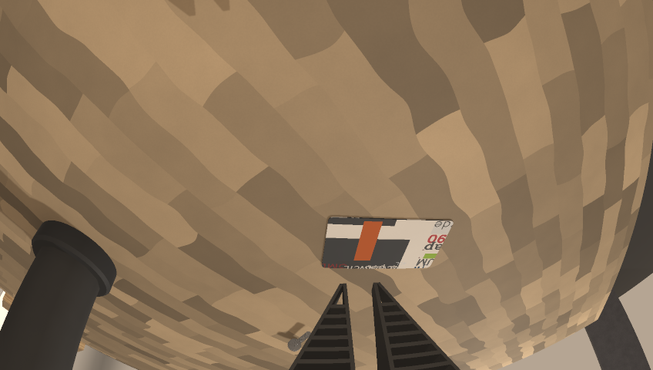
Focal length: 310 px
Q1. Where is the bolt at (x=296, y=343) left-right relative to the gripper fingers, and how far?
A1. About 4.5 cm left.

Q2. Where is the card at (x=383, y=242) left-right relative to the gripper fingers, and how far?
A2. About 2.6 cm right.

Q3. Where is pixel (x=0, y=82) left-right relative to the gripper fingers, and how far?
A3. About 22.3 cm left.

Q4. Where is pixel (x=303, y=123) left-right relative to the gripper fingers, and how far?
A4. About 2.4 cm left.

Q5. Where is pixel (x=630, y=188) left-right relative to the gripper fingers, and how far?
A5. About 27.1 cm right.

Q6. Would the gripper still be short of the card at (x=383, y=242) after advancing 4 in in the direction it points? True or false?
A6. false

